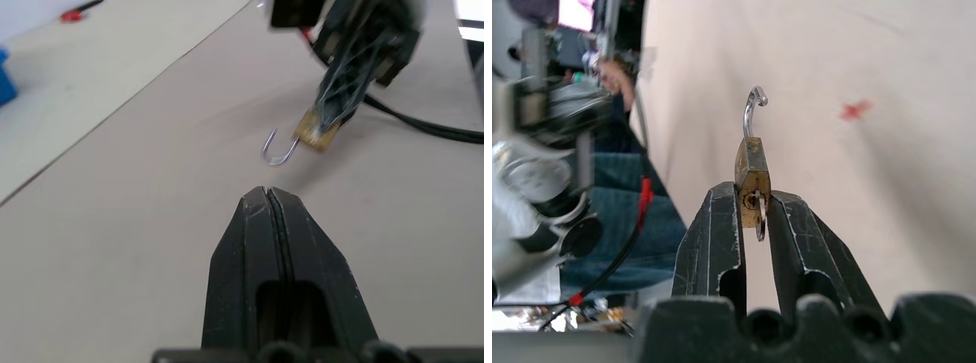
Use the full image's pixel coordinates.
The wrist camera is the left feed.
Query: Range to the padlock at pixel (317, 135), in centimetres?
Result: ~18.7 centimetres
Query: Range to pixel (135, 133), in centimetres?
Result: ~30.4 centimetres
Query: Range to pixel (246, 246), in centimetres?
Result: ~6.5 centimetres
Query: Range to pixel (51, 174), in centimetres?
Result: ~27.1 centimetres
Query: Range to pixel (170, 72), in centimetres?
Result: ~39.7 centimetres
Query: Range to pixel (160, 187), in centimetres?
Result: ~24.0 centimetres
